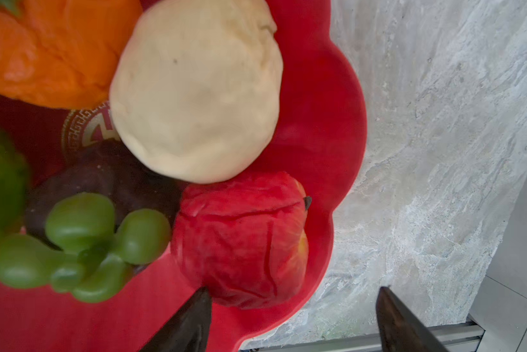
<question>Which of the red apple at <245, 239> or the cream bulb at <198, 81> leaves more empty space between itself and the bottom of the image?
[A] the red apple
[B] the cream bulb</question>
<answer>B</answer>
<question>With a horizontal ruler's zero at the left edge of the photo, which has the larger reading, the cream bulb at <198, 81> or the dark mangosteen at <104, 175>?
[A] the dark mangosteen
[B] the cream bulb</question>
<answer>B</answer>
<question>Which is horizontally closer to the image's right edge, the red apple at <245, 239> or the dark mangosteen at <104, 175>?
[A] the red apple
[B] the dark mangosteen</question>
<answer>A</answer>
